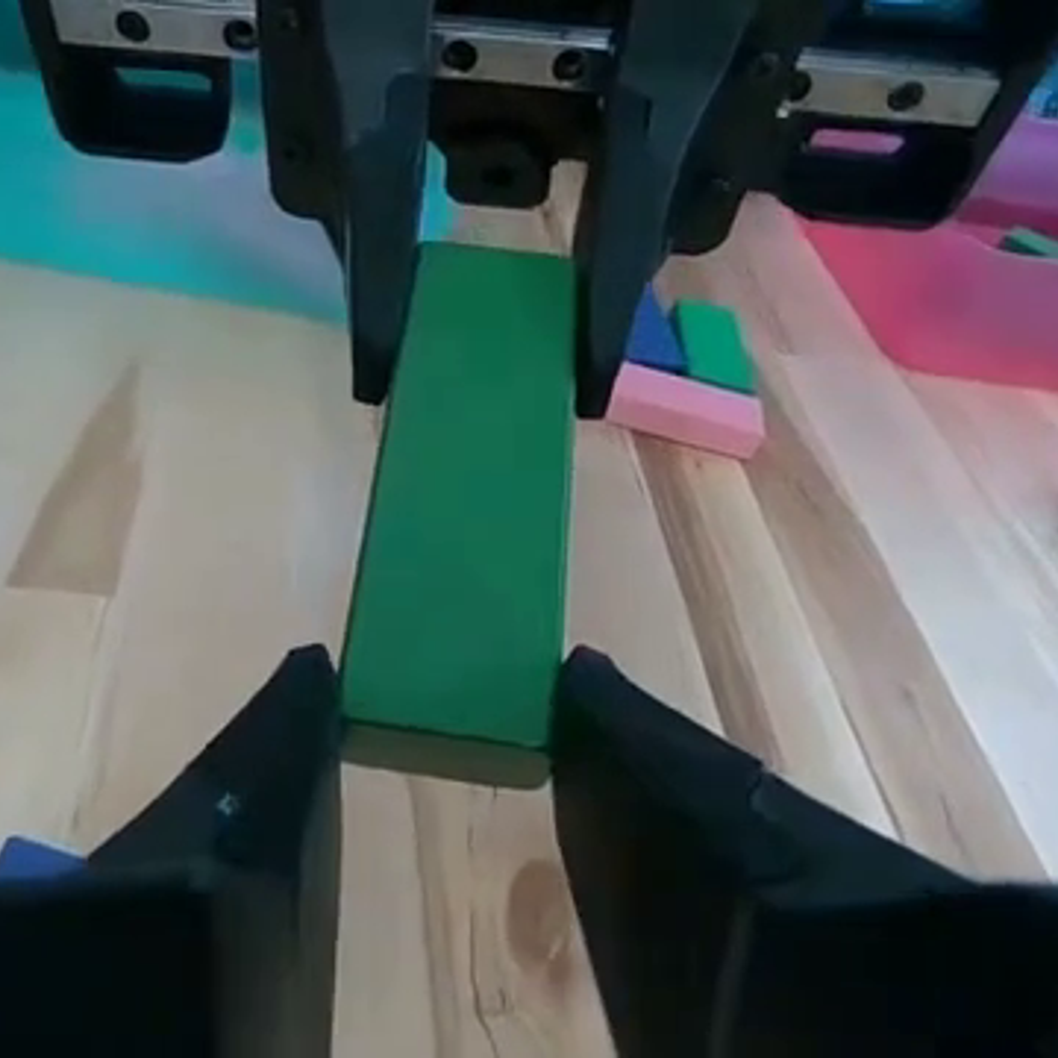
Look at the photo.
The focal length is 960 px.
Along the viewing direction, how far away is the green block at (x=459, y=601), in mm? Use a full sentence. Measured from the camera, the green block at (x=459, y=601) is 105 mm away.
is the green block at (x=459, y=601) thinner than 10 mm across no
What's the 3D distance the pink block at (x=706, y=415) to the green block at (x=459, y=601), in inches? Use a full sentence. The pink block at (x=706, y=415) and the green block at (x=459, y=601) are 11.6 in apart.
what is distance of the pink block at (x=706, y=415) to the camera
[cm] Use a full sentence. Seen from the camera, the pink block at (x=706, y=415) lies at a depth of 37.0 cm.
